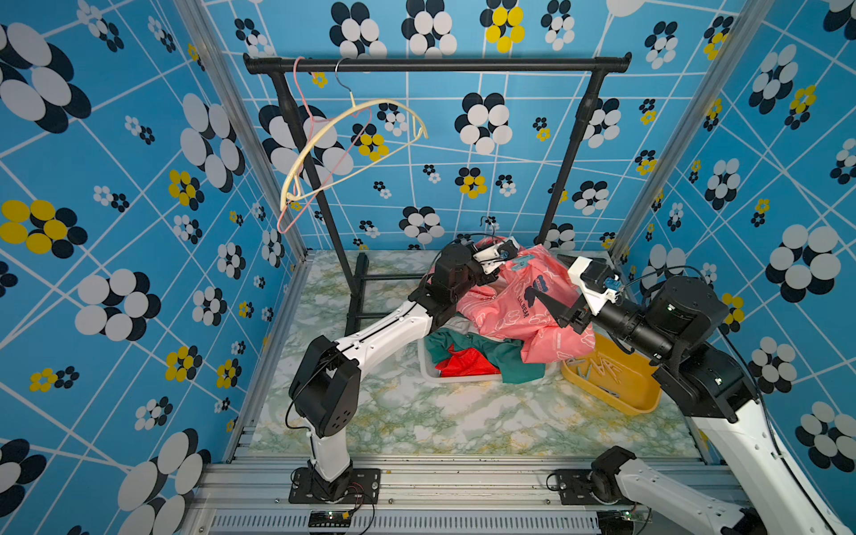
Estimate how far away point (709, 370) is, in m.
0.40
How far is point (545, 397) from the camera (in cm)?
88.7
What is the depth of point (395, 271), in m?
1.17
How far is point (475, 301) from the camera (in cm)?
81.1
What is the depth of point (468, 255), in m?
0.62
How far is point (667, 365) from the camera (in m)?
0.42
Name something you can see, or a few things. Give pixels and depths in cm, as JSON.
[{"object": "red white rainbow jacket", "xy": [467, 362], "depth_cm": 84.3}]
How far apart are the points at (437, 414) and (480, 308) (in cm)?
31.4
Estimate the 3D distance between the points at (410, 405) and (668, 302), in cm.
66.7
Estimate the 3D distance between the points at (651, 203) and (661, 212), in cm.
4.9
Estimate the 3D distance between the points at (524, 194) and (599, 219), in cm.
29.7
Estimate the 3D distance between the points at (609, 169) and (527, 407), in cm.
74.8
